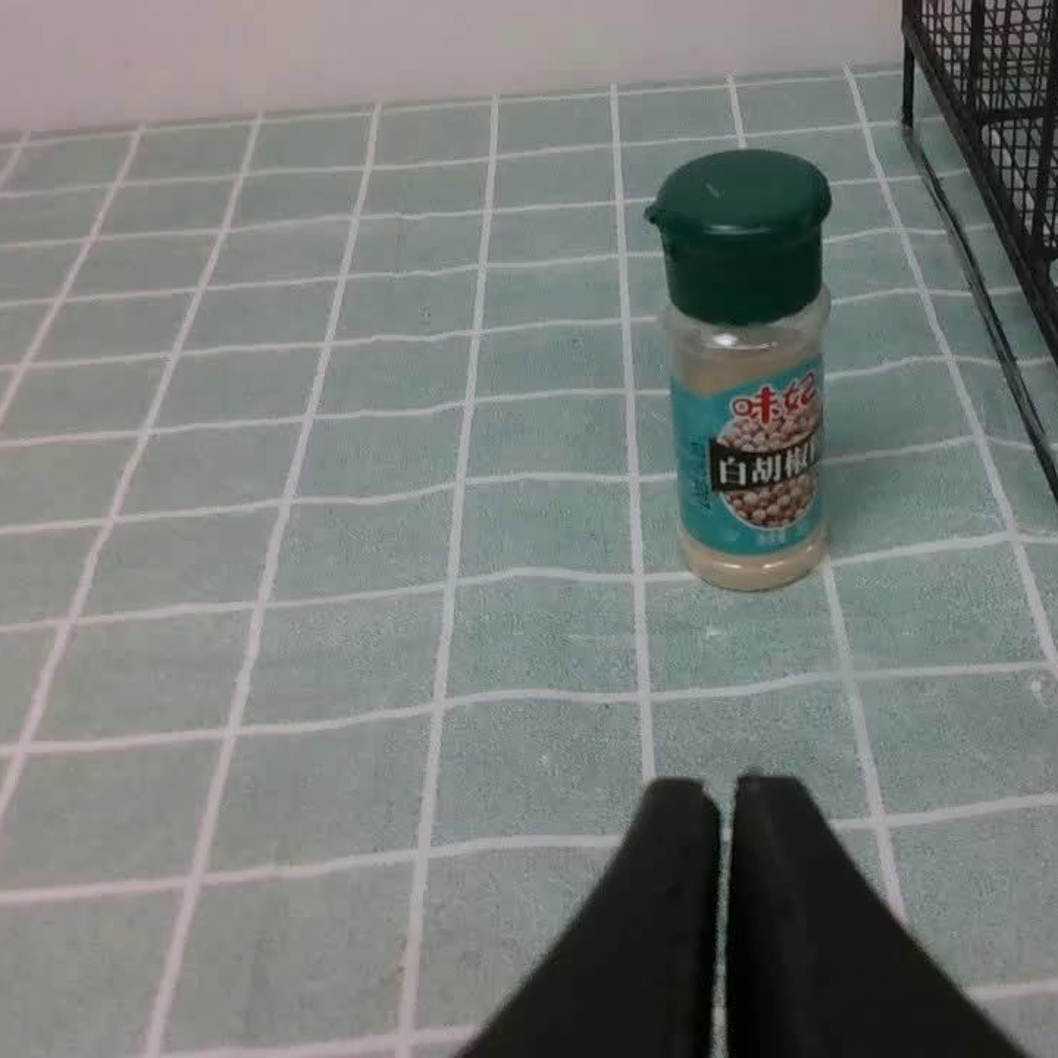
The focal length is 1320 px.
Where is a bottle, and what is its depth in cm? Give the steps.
Location: (747, 366)
Endpoints: (730, 588), (740, 148)
Span in pixels = √((740 - 730)² + (588 - 148)²) = 440 px
Real span ≈ 10.4 cm
Distance = focal length × real span / span in pixels = 1320 × 10.4 / 440 = 31.2 cm
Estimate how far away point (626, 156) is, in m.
0.502
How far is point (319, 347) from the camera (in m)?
0.413
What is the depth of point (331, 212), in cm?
47.7
